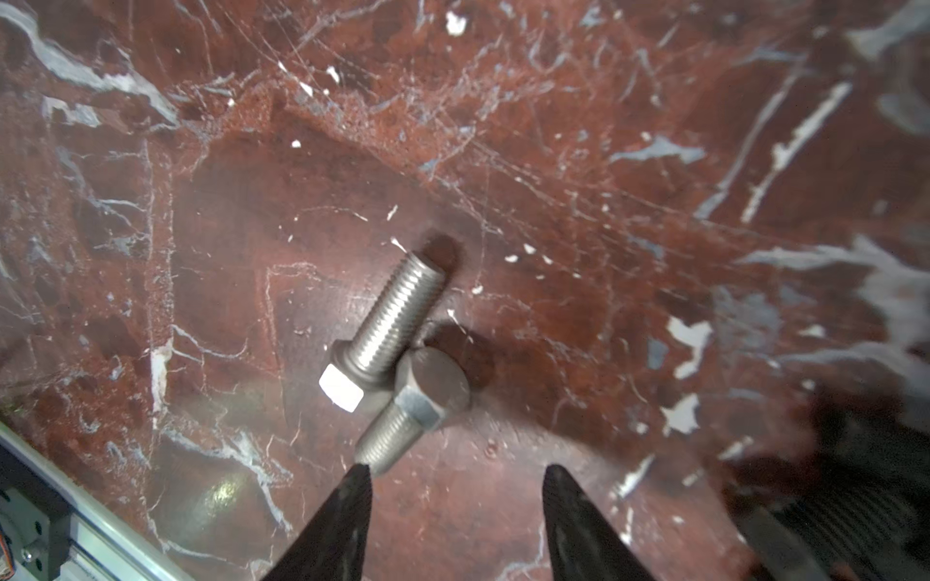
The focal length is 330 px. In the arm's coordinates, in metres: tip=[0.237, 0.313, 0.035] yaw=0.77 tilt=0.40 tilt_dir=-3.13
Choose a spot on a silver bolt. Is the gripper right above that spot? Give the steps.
Silver bolt: pixel (420, 398)
Where the gripper would land: (477, 428)
Error right in the image ≈ -0.011 m
Error up in the image ≈ 0.022 m
Image right, in the arm's axes = (cos(yaw), sin(yaw)) = (cos(0.77), sin(0.77)) = (0.718, 0.696)
Image up, in the arm's axes = (-sin(yaw), cos(yaw)) = (-0.696, 0.718)
Move = error right * image right + error up * image up = -0.011 * (0.718, 0.696) + 0.022 * (-0.696, 0.718) = (-0.023, 0.008) m
Target = tip + move = (0.237, 0.313) + (-0.023, 0.008) = (0.214, 0.321) m
Length of the move = sqrt((-0.023)^2 + 0.008^2) = 0.024 m
Lined up (within 0.02 m)? 0.024 >= 0.02, so no
